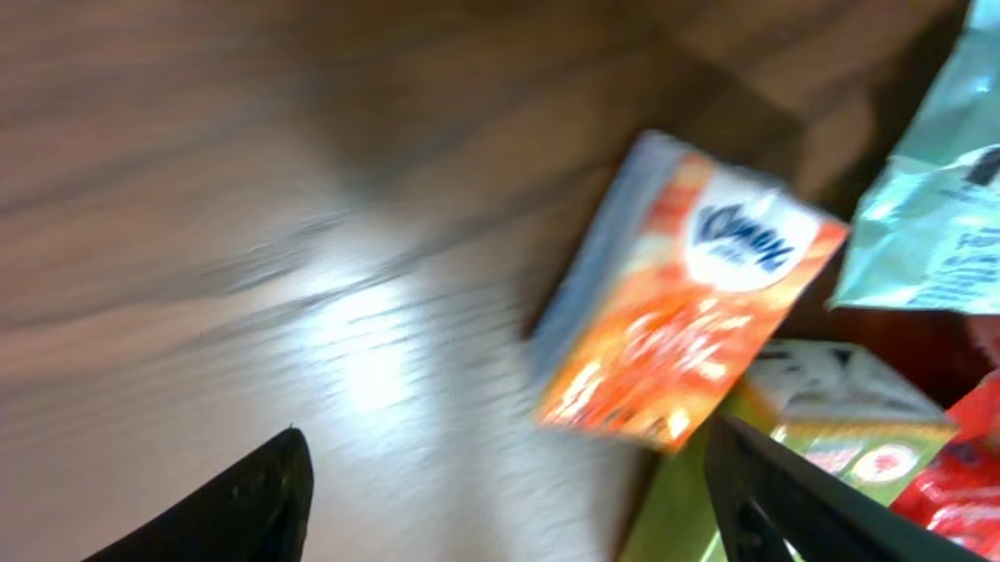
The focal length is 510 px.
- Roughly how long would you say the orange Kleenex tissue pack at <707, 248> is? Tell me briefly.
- Roughly 7.5 centimeters.
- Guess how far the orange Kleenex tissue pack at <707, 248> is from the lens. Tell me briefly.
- Approximately 11.6 centimeters.
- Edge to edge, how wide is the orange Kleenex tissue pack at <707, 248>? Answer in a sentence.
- That'd be about 5.2 centimeters.
